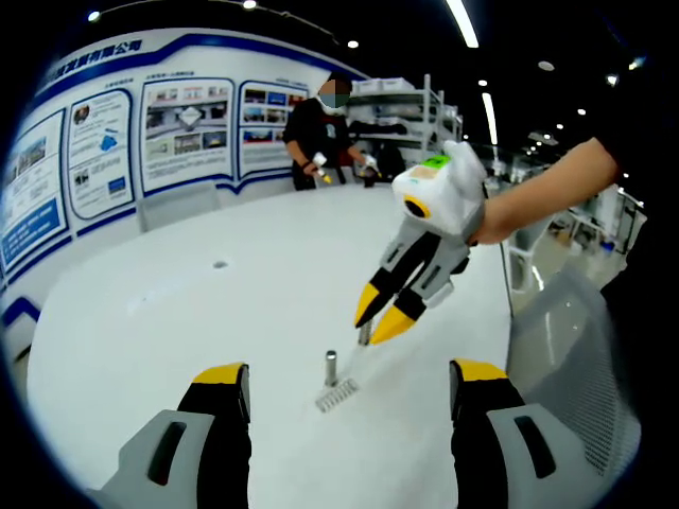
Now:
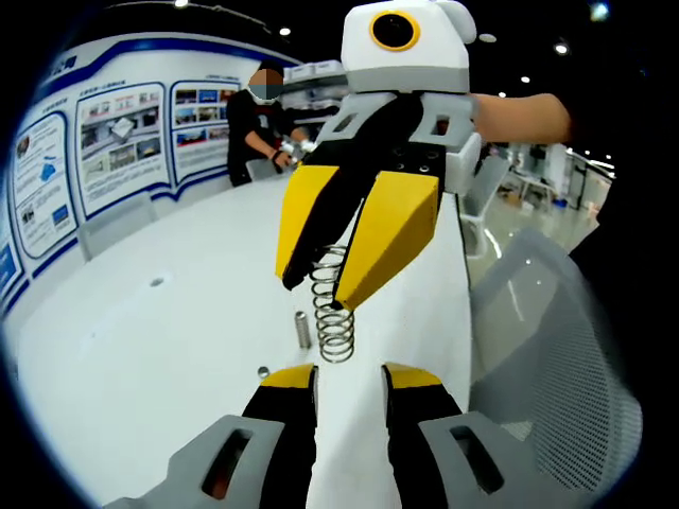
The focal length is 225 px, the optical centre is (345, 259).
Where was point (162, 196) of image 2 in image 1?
[224, 187]
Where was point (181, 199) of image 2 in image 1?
[242, 193]
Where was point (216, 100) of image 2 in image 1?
[285, 103]
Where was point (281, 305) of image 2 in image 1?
[343, 304]
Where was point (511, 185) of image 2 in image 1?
[563, 222]
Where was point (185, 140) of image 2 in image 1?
[251, 138]
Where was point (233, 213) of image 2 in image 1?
[299, 215]
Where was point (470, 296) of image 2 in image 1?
[511, 321]
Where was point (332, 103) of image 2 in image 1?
[398, 121]
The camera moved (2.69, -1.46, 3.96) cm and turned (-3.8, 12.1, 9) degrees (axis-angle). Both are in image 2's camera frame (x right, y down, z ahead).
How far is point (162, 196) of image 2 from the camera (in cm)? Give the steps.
Match in image 1: (224, 187)
Lens distortion: too large to triangulate
Depth ≈ 157.8 cm
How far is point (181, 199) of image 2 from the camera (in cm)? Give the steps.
Match in image 1: (242, 193)
Lens distortion: too large to triangulate
Depth ≈ 180.5 cm
